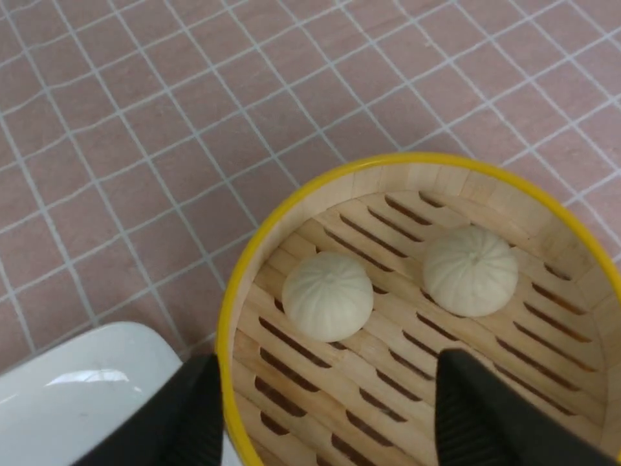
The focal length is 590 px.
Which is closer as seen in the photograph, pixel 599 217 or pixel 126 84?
pixel 599 217

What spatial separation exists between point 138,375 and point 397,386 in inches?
6.08

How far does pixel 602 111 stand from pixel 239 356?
12.72 inches

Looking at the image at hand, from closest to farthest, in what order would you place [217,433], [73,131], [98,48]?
[217,433] < [73,131] < [98,48]

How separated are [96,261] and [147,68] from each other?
172 mm

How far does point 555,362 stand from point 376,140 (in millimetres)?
199

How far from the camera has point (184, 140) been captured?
444mm

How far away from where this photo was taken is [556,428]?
0.280 ft

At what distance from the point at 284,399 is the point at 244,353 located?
0.115ft

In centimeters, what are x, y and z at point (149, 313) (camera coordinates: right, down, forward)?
(-10.5, 5.3, 38.0)

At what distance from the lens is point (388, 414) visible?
326mm

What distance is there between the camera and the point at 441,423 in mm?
112

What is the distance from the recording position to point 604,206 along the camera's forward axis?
409 millimetres

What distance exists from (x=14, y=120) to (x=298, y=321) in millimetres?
294

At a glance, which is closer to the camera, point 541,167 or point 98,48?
point 541,167

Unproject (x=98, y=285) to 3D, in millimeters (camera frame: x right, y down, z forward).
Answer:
(-142, 35, 391)

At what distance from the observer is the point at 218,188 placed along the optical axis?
424 millimetres

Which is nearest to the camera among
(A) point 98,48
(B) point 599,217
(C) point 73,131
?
(B) point 599,217

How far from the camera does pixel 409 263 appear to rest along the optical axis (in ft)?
1.20

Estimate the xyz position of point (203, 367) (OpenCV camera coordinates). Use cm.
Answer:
(-1.9, 2.5, 10.6)

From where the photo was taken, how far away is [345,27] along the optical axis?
1.610 feet

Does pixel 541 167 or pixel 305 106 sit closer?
pixel 541 167

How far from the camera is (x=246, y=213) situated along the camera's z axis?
1.357ft
